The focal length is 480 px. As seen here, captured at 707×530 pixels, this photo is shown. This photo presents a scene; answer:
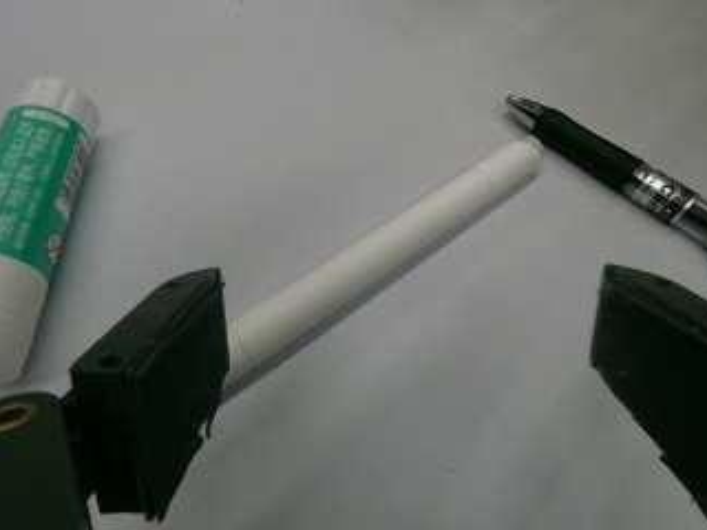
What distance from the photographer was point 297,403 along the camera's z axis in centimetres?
12.2

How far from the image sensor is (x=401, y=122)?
7.22 inches

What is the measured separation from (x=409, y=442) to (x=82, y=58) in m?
0.21

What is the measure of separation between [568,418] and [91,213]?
0.15 metres

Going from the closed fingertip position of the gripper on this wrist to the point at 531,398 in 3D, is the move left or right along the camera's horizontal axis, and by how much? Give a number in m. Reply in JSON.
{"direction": "right", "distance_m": 0.035}

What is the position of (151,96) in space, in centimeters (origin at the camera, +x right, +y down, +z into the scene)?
(-8.1, -6.8, 19.2)

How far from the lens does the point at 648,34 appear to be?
0.22m

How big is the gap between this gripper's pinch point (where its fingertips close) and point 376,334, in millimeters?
23

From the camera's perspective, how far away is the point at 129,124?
0.597 ft

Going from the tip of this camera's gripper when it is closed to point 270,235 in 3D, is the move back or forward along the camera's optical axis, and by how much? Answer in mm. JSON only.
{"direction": "forward", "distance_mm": 39}

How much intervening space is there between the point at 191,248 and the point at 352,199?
5.4 centimetres

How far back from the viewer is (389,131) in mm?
180

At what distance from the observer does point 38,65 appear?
203mm

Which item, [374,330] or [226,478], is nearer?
[226,478]

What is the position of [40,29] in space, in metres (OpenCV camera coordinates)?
(-0.143, -0.107, 0.219)

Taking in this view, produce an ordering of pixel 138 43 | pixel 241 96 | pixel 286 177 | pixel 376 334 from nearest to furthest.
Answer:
pixel 376 334, pixel 286 177, pixel 241 96, pixel 138 43

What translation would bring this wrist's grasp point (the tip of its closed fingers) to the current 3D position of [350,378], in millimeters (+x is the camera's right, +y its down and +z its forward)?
(-12, 22, 13)

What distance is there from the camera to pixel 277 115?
185 millimetres

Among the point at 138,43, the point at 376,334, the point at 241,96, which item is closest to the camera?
the point at 376,334

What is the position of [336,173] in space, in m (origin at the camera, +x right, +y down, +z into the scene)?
(-0.006, -0.032, 0.168)

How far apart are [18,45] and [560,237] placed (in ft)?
0.78

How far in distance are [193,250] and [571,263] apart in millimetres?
116

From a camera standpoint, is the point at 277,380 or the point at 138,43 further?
the point at 138,43

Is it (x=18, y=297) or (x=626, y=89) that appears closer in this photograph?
(x=18, y=297)

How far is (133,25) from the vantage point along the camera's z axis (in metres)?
0.22

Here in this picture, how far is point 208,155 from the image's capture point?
173mm

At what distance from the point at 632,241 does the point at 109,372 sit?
0.15 metres
